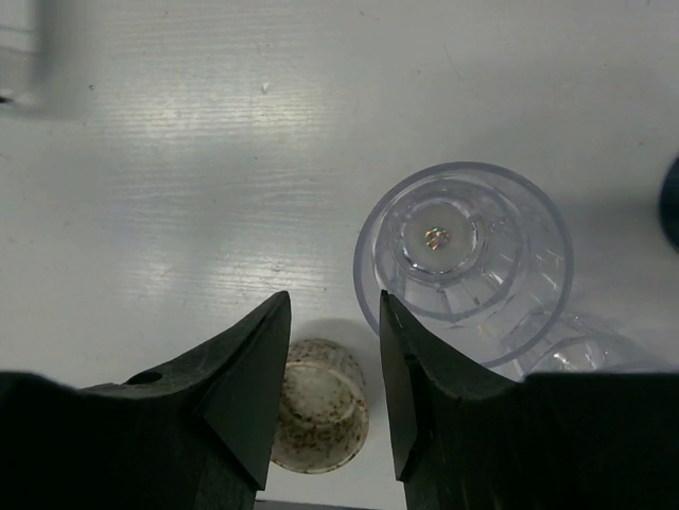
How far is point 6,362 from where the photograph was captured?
297 mm

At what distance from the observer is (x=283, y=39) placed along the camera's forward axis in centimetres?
23.4

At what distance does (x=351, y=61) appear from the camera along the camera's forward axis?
23.3cm

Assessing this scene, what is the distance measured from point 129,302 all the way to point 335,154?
169mm

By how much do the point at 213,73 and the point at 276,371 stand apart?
0.191 meters

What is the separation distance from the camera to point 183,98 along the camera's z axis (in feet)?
0.810

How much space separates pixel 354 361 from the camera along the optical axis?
0.859ft

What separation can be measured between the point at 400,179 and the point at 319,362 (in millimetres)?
115

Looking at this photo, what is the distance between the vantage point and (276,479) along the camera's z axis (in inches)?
11.49

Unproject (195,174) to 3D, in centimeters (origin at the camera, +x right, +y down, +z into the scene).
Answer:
(-9.4, -4.8, 25.5)

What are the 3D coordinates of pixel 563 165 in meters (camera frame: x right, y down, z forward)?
(0.121, -0.049, 0.231)

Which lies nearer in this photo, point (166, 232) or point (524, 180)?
point (524, 180)

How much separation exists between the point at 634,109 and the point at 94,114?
1.027 feet

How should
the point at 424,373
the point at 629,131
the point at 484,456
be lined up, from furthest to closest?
1. the point at 629,131
2. the point at 424,373
3. the point at 484,456

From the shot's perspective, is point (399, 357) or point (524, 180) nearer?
point (399, 357)

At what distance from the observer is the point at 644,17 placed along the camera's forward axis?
21.3cm

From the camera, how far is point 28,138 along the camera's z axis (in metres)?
0.262

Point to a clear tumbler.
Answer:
(462, 260)
